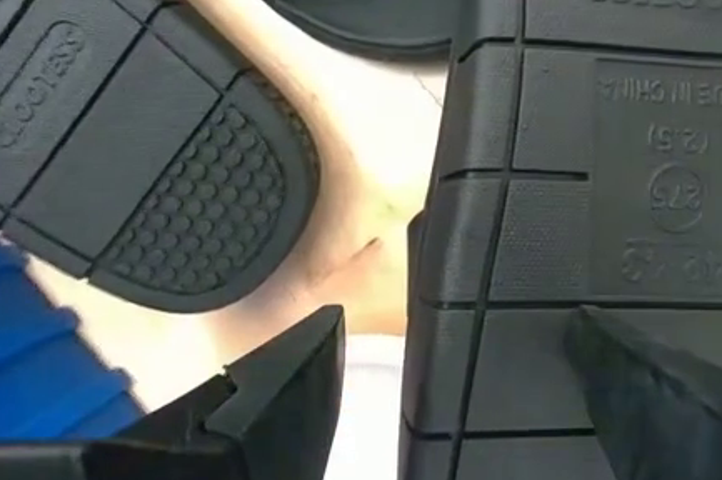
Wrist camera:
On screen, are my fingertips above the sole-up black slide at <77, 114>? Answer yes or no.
No.
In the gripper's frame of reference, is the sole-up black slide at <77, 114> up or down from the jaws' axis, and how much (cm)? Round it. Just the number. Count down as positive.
-4
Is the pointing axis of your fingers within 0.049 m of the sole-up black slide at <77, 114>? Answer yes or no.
No.
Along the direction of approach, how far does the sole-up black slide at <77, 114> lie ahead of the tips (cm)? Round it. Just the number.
5
